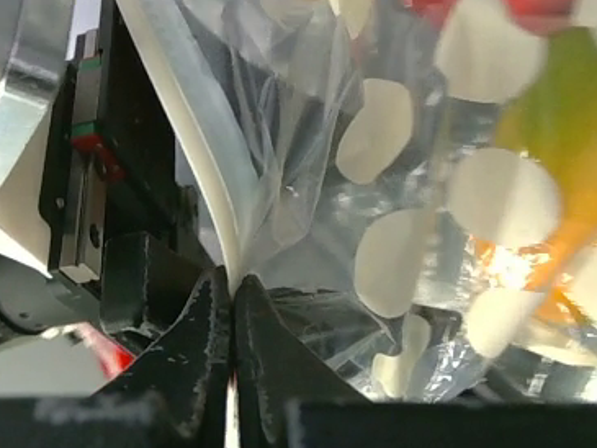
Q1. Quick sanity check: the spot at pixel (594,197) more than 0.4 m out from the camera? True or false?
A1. False.

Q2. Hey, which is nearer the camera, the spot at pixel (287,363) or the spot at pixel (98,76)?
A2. spot at pixel (287,363)

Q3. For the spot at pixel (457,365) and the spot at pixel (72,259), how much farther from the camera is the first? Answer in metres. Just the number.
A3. 0.067

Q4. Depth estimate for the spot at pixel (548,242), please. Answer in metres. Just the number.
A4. 0.192

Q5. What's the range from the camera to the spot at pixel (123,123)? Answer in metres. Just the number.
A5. 0.167

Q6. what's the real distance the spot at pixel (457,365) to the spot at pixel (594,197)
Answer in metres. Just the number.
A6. 0.067

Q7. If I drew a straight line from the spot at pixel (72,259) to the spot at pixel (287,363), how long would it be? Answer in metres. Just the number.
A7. 0.076

